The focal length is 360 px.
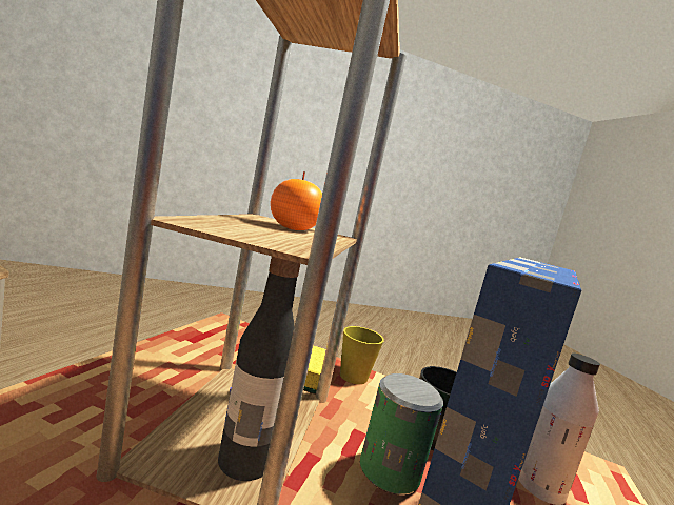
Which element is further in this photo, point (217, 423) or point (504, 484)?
point (217, 423)

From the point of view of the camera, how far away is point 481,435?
24.8 cm

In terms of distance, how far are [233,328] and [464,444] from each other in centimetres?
38.9

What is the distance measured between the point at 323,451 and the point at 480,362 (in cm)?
27.9

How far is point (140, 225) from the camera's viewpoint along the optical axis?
0.30 metres

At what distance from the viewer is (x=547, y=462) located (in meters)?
0.43

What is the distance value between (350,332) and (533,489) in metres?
0.34

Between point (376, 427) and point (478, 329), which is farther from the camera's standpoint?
point (376, 427)

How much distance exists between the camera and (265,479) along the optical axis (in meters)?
0.30

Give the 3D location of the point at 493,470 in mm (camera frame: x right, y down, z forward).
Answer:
(106, 149, 244)

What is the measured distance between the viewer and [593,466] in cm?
53.0

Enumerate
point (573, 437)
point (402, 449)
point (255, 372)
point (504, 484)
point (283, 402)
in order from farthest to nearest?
1. point (573, 437)
2. point (402, 449)
3. point (255, 372)
4. point (283, 402)
5. point (504, 484)

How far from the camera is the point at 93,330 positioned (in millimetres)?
2080

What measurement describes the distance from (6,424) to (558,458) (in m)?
0.62

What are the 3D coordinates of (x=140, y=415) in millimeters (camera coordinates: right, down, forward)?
(-237, 196, 432)

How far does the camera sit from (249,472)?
364 mm

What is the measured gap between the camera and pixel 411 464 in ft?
1.27
